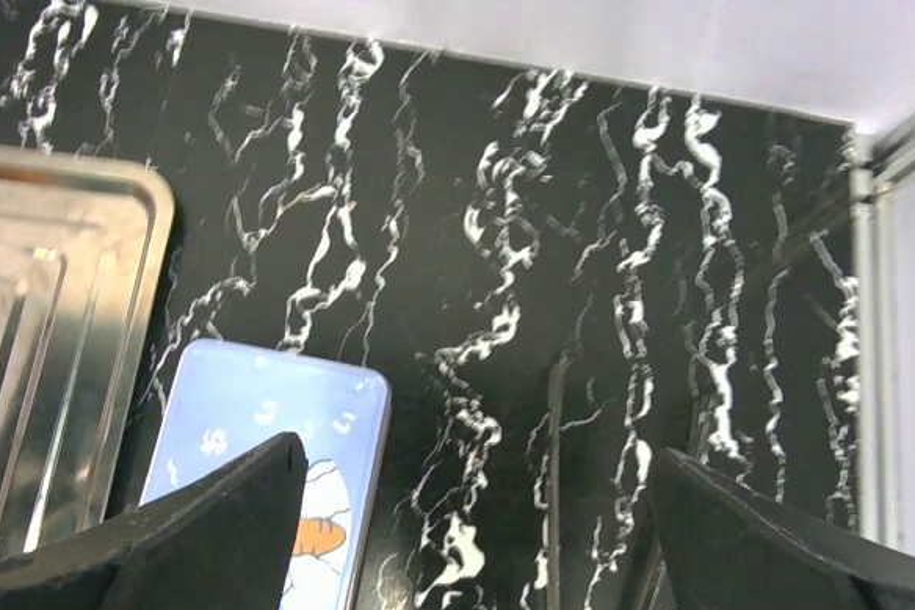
| lateral correction for the tray near (x=66, y=270) | Left. |
| the tray near (x=66, y=270) depth along approach from the gripper tips | 9 inches. |
